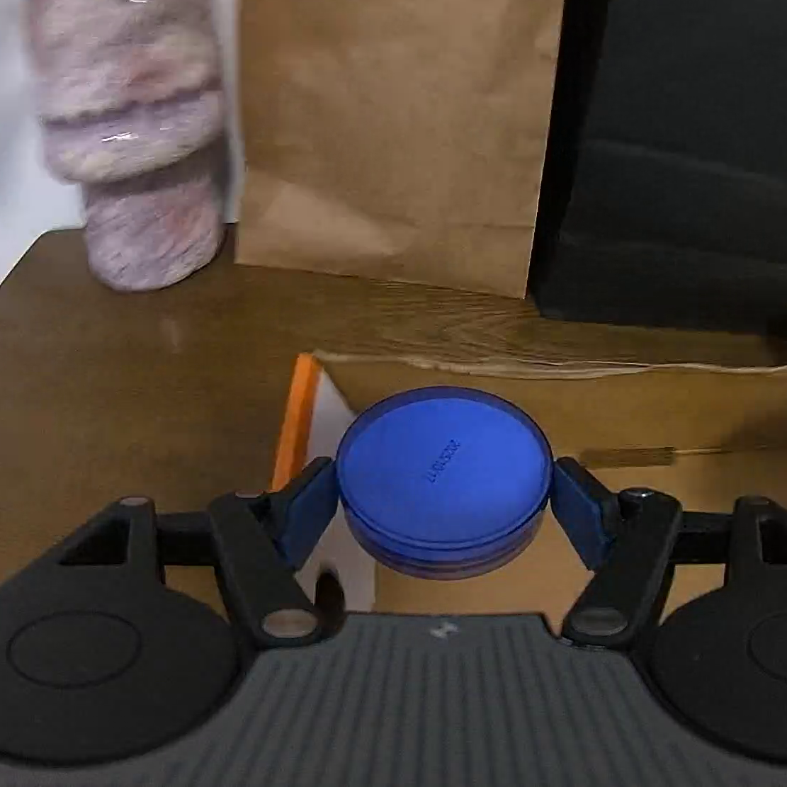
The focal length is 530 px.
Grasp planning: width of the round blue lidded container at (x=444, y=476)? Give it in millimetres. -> 56
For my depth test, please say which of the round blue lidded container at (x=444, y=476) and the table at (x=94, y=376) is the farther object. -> table
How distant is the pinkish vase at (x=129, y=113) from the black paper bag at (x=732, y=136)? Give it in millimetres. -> 349
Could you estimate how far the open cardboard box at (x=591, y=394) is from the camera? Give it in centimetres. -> 23.9
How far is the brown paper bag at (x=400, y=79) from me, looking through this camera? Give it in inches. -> 11.1
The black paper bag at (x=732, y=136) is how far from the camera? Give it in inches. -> 10.5
